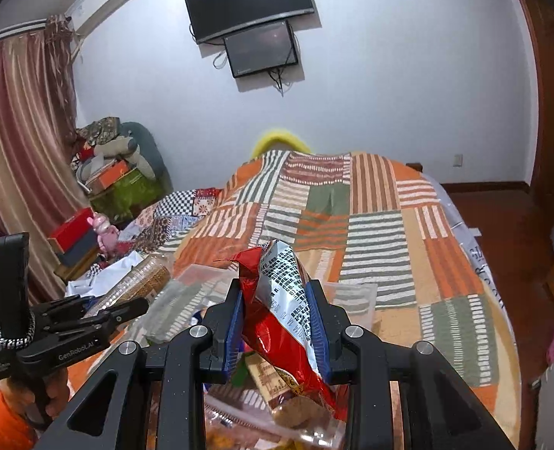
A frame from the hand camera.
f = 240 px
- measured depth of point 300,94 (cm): 126.5
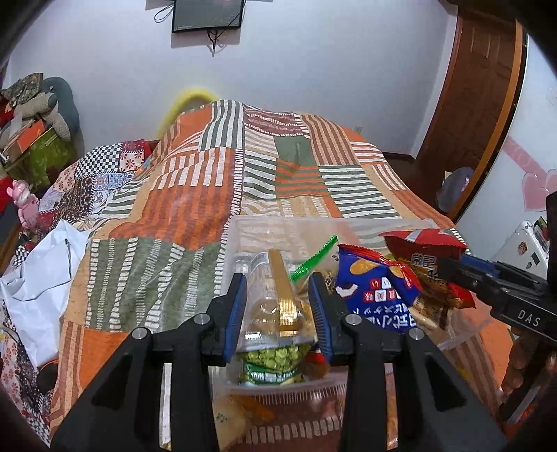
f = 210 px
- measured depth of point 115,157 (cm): 61.9
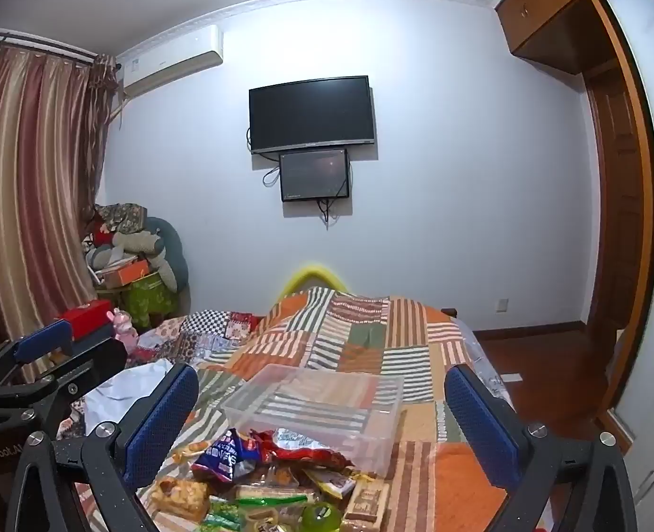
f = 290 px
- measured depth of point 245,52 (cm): 152.5
